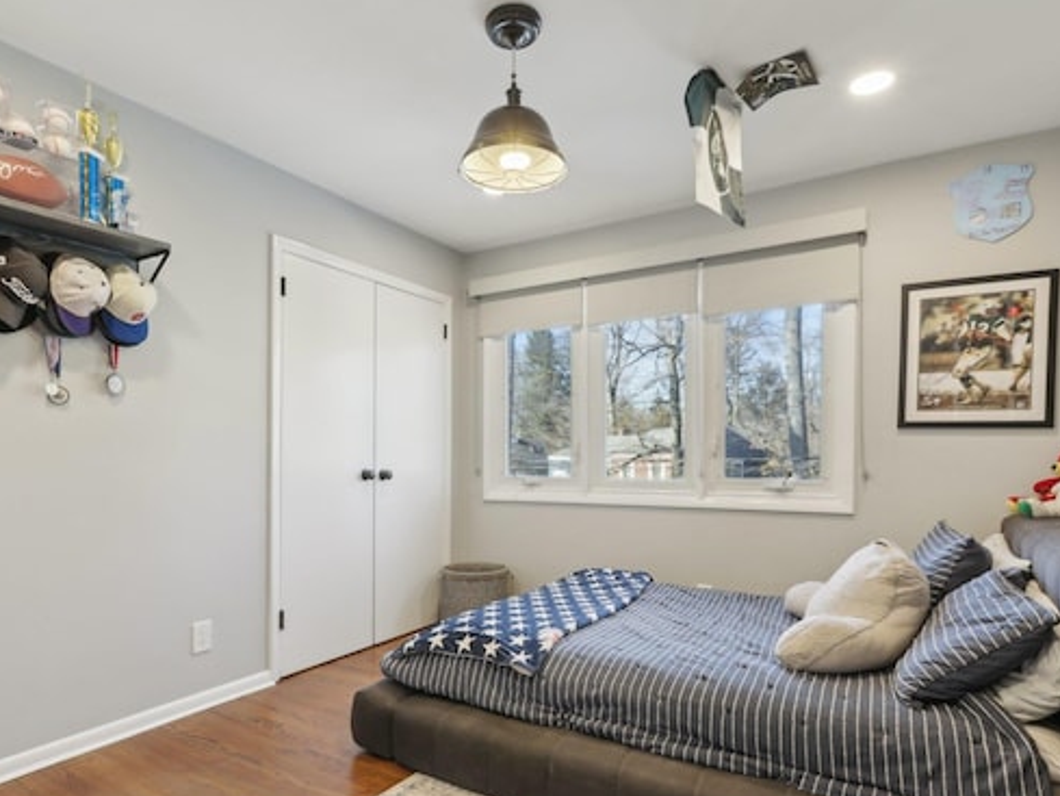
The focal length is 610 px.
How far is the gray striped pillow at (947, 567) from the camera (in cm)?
197.3
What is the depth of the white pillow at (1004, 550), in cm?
217.1
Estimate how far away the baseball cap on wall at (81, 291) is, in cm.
212.5
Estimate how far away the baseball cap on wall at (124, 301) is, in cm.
227.7
